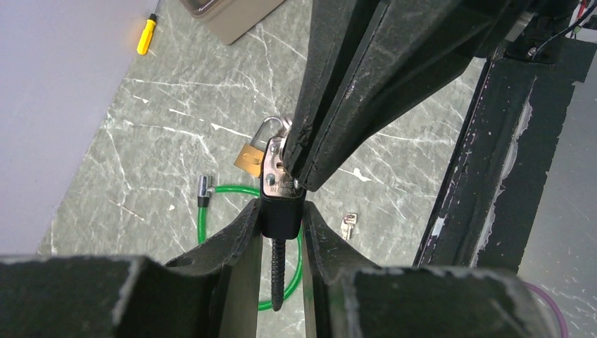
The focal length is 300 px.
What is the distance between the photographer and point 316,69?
0.09m

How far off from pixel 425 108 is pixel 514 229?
0.729 feet

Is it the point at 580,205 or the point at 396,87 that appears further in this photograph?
the point at 580,205

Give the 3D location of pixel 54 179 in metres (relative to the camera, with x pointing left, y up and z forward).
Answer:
(0.518, -0.019, 0.640)

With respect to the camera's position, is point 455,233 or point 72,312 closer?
point 72,312

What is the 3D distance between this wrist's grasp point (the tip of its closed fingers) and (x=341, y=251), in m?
0.07

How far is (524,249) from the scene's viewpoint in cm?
41.7

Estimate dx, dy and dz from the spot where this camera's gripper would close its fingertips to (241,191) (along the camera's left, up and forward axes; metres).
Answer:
(0.094, -0.019, 0.396)

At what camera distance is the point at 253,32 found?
2.054 feet

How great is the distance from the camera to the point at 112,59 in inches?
26.10

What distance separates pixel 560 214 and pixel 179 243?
0.60 m

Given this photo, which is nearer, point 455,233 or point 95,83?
point 455,233

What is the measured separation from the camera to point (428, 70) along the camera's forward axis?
11.0 cm

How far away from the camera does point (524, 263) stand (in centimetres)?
41.3

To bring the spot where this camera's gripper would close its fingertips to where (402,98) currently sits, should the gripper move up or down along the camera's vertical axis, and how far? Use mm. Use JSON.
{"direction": "up", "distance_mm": 44}

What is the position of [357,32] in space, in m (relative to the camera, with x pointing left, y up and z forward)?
(-0.016, 0.037, 0.080)

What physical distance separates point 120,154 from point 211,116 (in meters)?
0.23

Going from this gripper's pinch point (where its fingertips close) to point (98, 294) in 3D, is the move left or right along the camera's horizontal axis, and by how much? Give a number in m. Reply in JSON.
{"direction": "left", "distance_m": 0.016}

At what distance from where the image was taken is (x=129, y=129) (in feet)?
2.15

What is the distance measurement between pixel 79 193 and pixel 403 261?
2.197 feet

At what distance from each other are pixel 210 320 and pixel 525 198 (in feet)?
1.65

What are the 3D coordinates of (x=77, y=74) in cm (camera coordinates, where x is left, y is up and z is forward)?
(44.7, 19.6, 61.1)

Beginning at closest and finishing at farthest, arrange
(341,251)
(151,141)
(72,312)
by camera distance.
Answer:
(72,312) → (341,251) → (151,141)

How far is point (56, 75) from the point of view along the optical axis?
1.902ft

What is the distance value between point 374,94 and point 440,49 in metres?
0.03

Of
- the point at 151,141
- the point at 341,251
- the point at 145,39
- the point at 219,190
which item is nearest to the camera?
the point at 341,251

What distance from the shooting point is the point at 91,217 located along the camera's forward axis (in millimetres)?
631
